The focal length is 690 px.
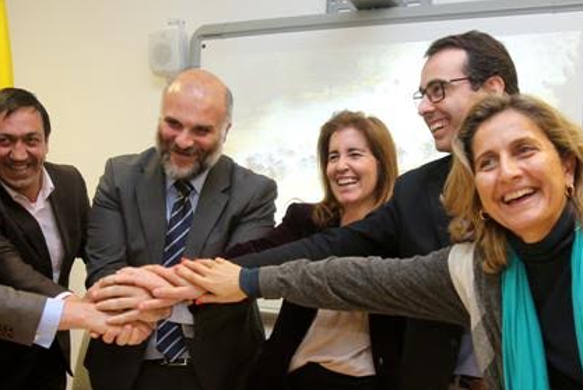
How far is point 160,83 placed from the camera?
387cm

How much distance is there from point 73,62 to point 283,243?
96.6 inches

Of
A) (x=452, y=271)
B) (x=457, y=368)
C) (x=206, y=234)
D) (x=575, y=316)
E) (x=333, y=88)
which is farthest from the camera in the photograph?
(x=333, y=88)

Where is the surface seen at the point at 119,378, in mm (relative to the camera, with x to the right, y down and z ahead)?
(-535, 570, 2117)

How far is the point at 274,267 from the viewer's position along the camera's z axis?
1.86 metres

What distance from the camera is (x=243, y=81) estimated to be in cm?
362

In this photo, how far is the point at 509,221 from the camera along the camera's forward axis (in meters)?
1.38

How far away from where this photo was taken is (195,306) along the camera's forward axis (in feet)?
6.65

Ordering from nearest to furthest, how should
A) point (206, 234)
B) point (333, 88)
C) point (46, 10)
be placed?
1. point (206, 234)
2. point (333, 88)
3. point (46, 10)

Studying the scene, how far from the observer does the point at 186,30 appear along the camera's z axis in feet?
12.5

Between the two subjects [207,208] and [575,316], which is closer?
[575,316]

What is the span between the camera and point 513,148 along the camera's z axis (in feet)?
4.56

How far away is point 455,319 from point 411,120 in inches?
69.2

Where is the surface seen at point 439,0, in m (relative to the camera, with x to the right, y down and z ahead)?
(0.68, -0.89, 3.28)

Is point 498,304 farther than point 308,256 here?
No

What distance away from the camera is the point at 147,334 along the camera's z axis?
199cm

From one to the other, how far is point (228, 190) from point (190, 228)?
0.18 metres

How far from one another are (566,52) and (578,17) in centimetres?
15

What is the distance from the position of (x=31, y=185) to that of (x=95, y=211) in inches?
10.5

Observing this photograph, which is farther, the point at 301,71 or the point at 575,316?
the point at 301,71

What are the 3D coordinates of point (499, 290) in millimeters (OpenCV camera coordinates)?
(430, 197, 1426)

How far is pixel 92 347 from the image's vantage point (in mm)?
2243

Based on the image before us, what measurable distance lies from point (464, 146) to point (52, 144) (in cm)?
317
